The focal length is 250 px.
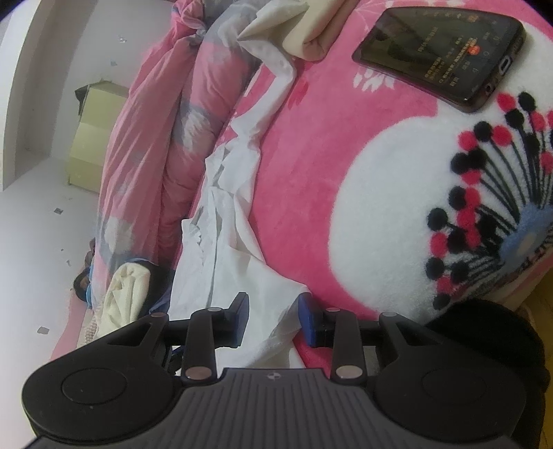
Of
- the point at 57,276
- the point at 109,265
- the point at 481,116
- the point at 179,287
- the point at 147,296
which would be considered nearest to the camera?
the point at 481,116

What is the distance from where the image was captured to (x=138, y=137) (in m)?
0.646

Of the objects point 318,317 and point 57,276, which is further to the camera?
point 57,276

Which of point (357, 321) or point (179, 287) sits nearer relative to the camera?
point (357, 321)

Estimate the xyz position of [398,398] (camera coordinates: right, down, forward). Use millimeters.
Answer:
(30, 39, 48)

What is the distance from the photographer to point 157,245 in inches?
32.52

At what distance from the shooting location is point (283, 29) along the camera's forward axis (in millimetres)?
314

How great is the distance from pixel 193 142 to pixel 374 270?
0.721 meters

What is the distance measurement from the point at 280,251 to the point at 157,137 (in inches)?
26.29

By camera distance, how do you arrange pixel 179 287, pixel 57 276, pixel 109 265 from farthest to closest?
pixel 57 276 → pixel 109 265 → pixel 179 287

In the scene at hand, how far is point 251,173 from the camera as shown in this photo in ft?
1.112

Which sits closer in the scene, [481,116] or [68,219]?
[481,116]

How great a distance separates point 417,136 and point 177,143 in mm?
749

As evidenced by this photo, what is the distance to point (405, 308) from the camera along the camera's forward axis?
116 mm

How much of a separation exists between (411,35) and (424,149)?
10.5 centimetres

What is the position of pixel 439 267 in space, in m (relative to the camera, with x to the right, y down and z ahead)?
(0.078, 0.014, 0.104)

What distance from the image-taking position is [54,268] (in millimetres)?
1396

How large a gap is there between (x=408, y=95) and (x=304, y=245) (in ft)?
0.423

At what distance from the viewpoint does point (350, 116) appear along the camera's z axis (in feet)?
0.604

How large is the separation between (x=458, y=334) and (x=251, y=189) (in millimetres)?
277

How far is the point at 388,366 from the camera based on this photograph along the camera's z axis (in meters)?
0.060

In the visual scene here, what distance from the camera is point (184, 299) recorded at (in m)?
0.491

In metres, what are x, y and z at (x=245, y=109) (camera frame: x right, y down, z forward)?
(-0.069, -0.309, 0.572)
